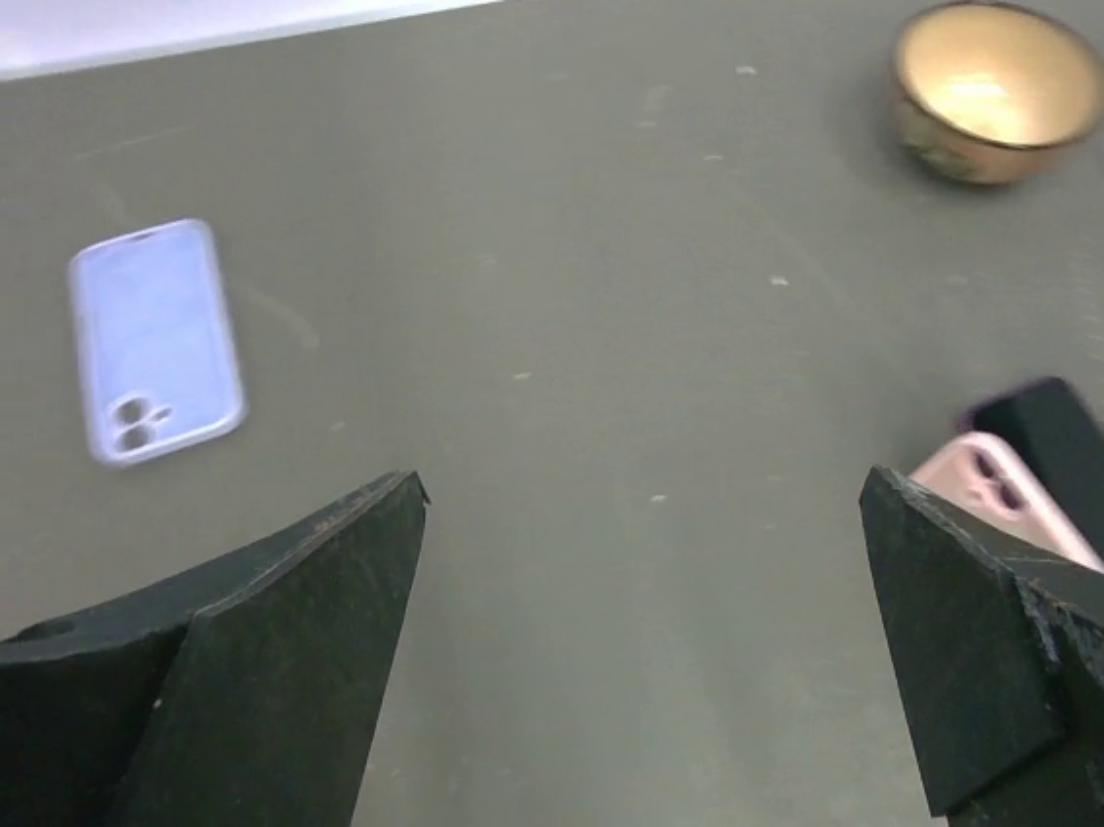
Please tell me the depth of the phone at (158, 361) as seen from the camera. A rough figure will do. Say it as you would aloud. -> forty-four centimetres
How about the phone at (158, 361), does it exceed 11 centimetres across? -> no
